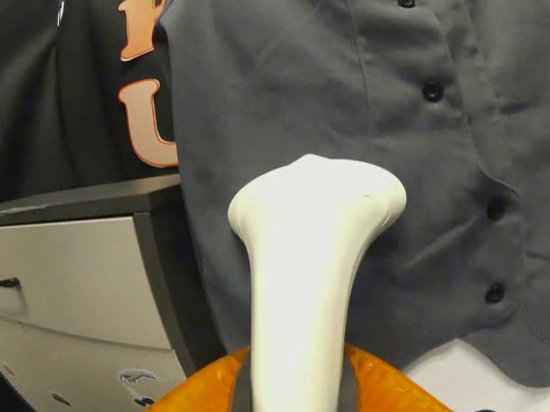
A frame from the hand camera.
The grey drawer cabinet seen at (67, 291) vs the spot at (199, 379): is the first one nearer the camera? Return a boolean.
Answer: False
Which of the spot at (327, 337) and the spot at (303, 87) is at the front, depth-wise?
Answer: spot at (327, 337)
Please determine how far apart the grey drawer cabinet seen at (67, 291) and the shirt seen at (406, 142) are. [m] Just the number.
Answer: 0.359
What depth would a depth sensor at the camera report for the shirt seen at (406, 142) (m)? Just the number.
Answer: 0.213
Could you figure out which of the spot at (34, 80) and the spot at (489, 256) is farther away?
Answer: spot at (34, 80)
